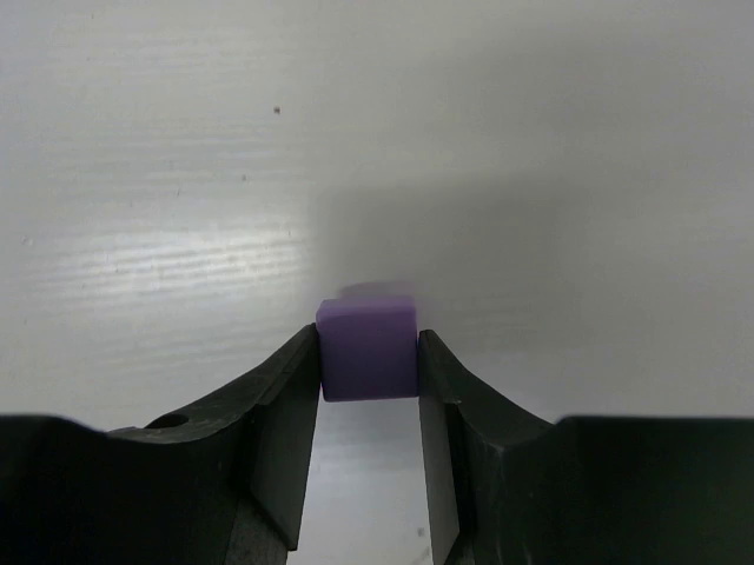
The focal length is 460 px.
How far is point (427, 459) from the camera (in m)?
0.110
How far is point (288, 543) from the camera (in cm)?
9.9
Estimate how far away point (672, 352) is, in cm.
16.4
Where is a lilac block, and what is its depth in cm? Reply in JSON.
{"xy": [368, 334], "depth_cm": 13.7}
